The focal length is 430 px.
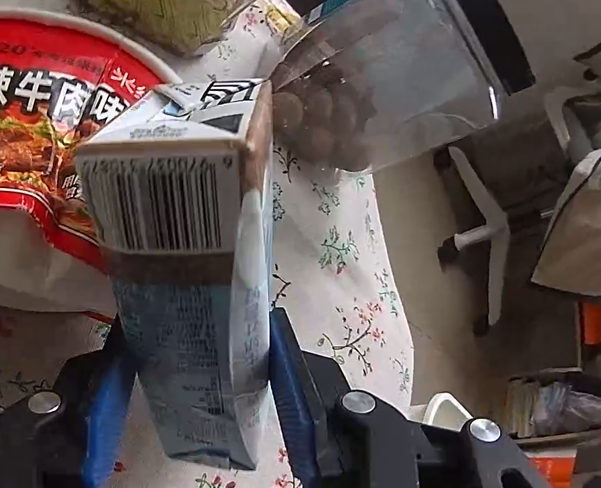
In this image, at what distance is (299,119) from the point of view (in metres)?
0.254

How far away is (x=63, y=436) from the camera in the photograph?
6.6cm

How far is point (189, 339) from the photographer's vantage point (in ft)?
0.305

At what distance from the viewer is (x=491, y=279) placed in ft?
4.112

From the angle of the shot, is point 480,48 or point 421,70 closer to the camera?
point 480,48

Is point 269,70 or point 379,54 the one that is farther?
point 269,70

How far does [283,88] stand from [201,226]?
0.191 meters

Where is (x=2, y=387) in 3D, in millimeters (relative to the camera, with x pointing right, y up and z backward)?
(-101, -54, -118)

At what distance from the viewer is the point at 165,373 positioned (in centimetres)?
10.1

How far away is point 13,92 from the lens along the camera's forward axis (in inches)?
3.80

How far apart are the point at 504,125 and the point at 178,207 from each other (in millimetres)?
1547

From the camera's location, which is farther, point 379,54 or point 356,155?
point 356,155

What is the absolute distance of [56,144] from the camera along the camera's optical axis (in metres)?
0.101

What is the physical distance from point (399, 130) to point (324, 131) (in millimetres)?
47

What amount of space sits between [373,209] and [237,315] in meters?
0.294

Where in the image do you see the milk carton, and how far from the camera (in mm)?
(190,258), 80 mm

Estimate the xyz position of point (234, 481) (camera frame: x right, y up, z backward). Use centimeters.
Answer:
(-2.6, -11.7, -18.6)

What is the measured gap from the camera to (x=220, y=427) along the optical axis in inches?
4.46
